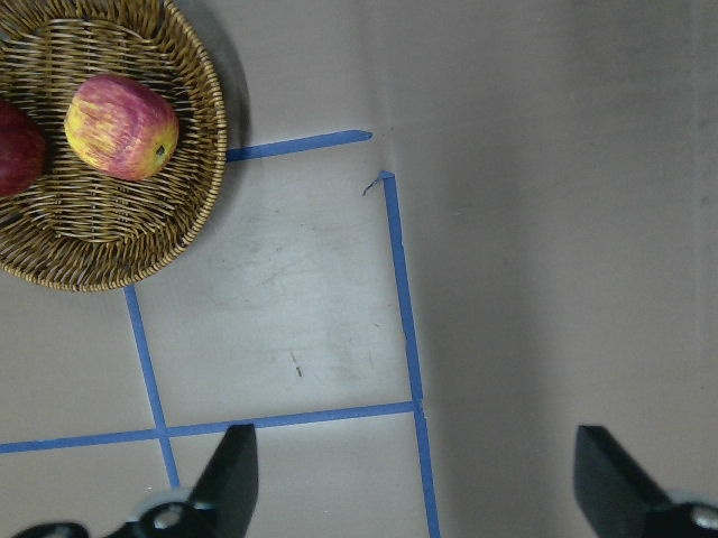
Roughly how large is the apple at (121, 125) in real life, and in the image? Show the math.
Physical size ≈ 6.8 cm
Edge pixels: (100, 170), (142, 85)
Apparent size = sqrt((142 - 100)^2 + (170 - 85)^2) = 95 px
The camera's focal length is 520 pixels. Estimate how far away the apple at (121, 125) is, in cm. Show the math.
Depth = focal length * physical size / apparent size = 520 * 6.8 / 95 = 37.2 cm
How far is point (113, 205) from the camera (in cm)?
43.5
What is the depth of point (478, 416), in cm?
45.6
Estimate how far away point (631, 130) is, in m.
0.403
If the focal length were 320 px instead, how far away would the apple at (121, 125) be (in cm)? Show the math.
Depth = focal length * physical size / apparent size = 320 * 6.8 / 95 = 22.9 cm
